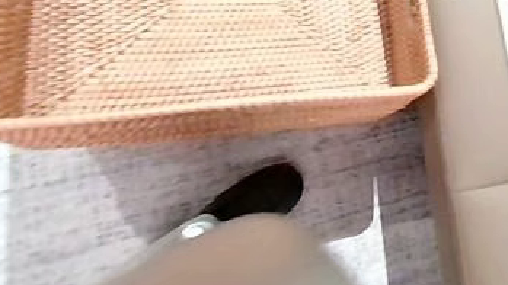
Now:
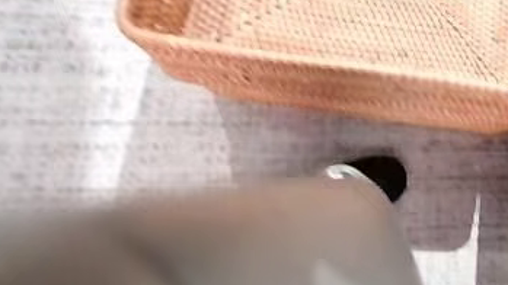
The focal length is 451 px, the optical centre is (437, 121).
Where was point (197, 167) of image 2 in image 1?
[86, 220]
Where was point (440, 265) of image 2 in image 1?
[349, 249]
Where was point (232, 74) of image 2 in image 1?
[86, 133]
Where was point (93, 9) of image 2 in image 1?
out of view
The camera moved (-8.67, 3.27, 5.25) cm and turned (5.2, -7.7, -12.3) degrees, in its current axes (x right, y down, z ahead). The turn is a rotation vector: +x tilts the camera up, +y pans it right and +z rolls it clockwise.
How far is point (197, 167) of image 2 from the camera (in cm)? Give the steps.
Match in image 1: (86, 220)
Lens distortion: small
Corrected for the turn = (86, 220) rotated by (-5.2, 7.7, 12.3) degrees = (154, 187)
Shift in x = 154 - 197 = -43 px
Pixels from centre = 154 - 437 = -283 px
Depth = (focal length × move right - pixels from centre × move ahead) / shift = (451 × (-8.67) - (-283) × 5.25) / (-43) = (-3910.17 - (-1485.75)) / (-43) = -2424.42 / (-43) = 56.4 cm
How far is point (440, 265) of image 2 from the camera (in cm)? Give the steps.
Match in image 1: (349, 249)
Lens distortion: small
Corrected for the turn = (349, 249) rotated by (-5.2, 7.7, 12.3) degrees = (379, 275)
Shift in x = 379 - 440 = -61 px
Pixels from centre = 379 - 437 = -58 px
Depth = (focal length × move right - pixels from centre × move ahead) / shift = (451 × (-8.67) - (-58) × 5.25) / (-61) = (-3910.17 - (-304.5)) / (-61) = -3605.67 / (-61) = 59.1 cm
